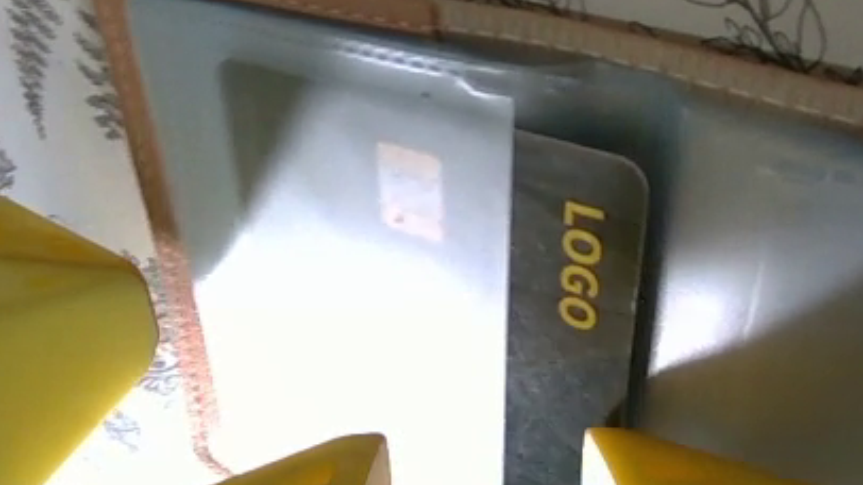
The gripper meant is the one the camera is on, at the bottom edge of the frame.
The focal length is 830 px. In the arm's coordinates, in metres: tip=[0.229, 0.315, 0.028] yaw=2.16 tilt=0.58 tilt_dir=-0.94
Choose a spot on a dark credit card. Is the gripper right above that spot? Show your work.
Dark credit card: pixel (581, 281)
Spot straight below the gripper: (546, 400)
Error right in the image ≈ 0.003 m
Error up in the image ≈ 0.019 m
Image right, in the arm's axes = (cos(yaw), sin(yaw)) = (cos(2.16), sin(2.16)) = (-0.556, 0.831)
Image up, in the arm's axes = (-sin(yaw), cos(yaw)) = (-0.831, -0.556)
Move = error right * image right + error up * image up = 0.003 * (-0.556, 0.831) + 0.019 * (-0.831, -0.556) = (-0.017, -0.008) m
Goal = tip + move = (0.229, 0.315) + (-0.017, -0.008) = (0.212, 0.307) m
Distance to move = sqrt((-0.017)^2 + (-0.008)^2) = 0.019 m
Lined up (within 0.02 m)? 0.019 < 0.02, so yes
